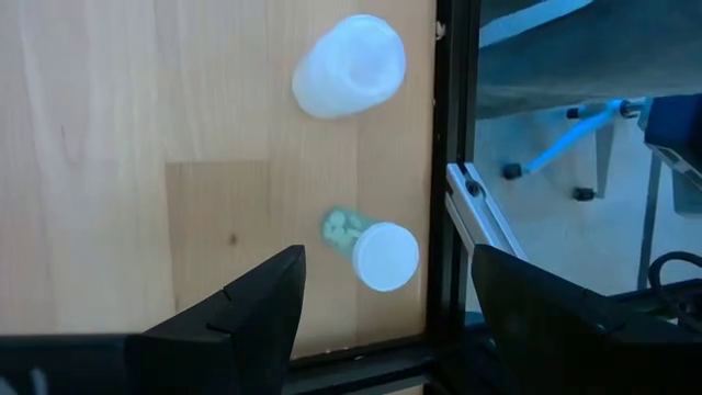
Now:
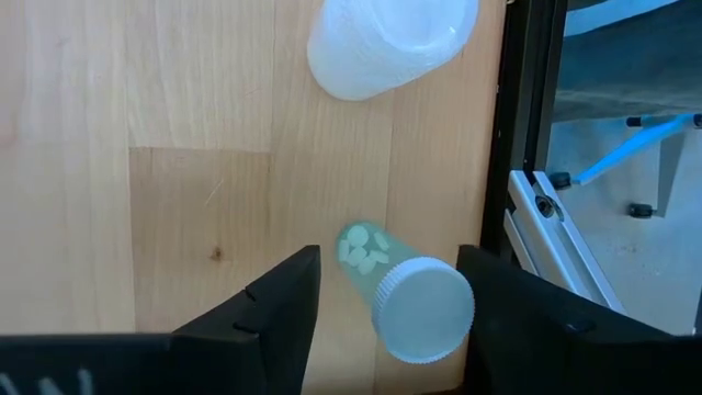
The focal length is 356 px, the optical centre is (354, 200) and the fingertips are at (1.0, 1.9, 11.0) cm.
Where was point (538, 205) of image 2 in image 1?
[467, 188]
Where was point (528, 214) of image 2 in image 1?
[460, 195]
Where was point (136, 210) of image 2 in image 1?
[171, 209]
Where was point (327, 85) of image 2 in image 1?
[307, 109]
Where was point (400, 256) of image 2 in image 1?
[368, 226]
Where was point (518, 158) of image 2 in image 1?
[452, 154]
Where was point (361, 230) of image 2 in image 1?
[339, 215]
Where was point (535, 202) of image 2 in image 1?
[465, 185]
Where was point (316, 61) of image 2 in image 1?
[299, 93]
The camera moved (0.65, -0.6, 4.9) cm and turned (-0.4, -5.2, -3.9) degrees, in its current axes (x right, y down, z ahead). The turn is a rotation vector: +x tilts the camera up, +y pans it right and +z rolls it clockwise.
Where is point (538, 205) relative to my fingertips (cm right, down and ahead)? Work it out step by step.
Same point in image 1: (467, 188)
Lens distortion: small
Corrected for the turn = (467, 188) rotated by (0.4, 5.2, 3.9) degrees = (504, 194)
Shift in x = 504 - 538 = -34 px
Pixels from centre = 504 - 354 = 150 px
Depth = (focal length · move right - pixels from centre · move ahead) / shift = (356 · 0.65 - 150 · 4.9) / (-34) = (231.4 - 735) / (-34) = -503.6 / (-34) = 14.8 cm
Right of the camera = (x - centre x) · depth / focal length = (538 - 354) · 14.8 / 356 = 7.6 cm
Down from the camera = (y - centre y) · depth / focal length = (205 - 200) · 14.8 / 356 = 0.2 cm
Offset = (right, down, depth) - fingertips = (7.6, 0.2, 14.8) - (1.0, 1.9, 11.0) = (6.6, -1.7, 3.8) cm
Between the fingers? no
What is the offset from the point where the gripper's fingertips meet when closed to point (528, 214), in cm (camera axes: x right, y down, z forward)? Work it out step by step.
Same point in image 1: (460, 195)
Lens distortion: small
Corrected for the turn = (460, 195) rotated by (0.4, 5.2, 3.9) degrees = (496, 201)
Shift in x = 496 - 528 = -32 px
Pixels from centre = 496 - 354 = 142 px
Depth = (focal length · move right - pixels from centre · move ahead) / shift = (356 · 0.65 - 142 · 4.9) / (-32) = (231.4 - 695.8) / (-32) = -464.4 / (-32) = 14.5 cm
Right of the camera = (x - centre x) · depth / focal length = (528 - 354) · 14.5 / 356 = 7.1 cm
Down from the camera = (y - centre y) · depth / focal length = (214 - 200) · 14.5 / 356 = 0.6 cm
Offset = (right, down, depth) - fingertips = (7.1, 0.6, 14.5) - (1.0, 1.9, 11.0) = (6.1, -1.3, 3.5) cm
Between the fingers? no
